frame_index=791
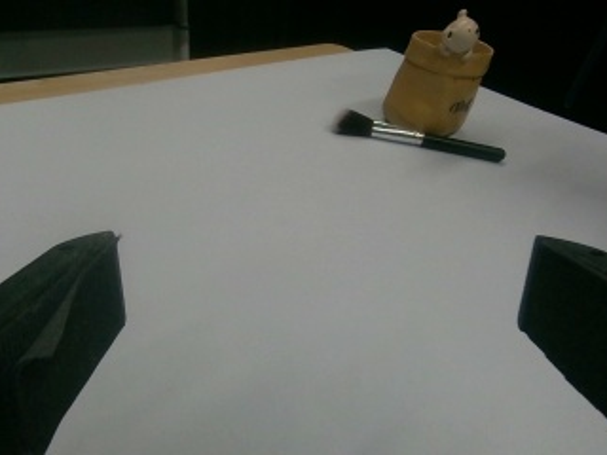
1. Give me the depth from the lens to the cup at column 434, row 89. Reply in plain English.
361mm, roughly.
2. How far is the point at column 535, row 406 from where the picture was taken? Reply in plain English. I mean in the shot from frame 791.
I'd estimate 189mm.
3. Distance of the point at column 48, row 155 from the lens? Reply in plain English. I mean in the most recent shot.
I'd say 277mm.
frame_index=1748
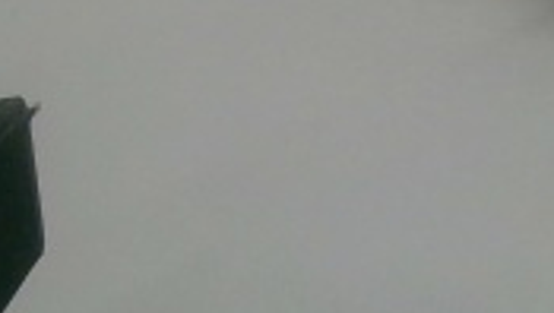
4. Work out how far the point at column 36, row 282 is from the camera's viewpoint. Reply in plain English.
Looks like 211mm.
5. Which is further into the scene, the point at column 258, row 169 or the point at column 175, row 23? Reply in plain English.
The point at column 175, row 23 is farther.
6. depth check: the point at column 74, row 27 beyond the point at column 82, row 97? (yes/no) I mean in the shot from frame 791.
Yes.
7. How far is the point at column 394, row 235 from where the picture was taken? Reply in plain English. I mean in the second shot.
Depth: 234mm.
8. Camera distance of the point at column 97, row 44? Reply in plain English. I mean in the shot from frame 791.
Somewhere near 1531mm.
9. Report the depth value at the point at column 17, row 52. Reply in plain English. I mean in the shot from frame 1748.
The camera is 297mm from the point at column 17, row 52.
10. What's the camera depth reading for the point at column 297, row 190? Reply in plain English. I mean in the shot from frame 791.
Its depth is about 293mm.
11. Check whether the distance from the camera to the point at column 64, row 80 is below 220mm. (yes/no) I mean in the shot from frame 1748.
No.
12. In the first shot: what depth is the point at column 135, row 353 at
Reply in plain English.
It's roughly 173mm from the lens.
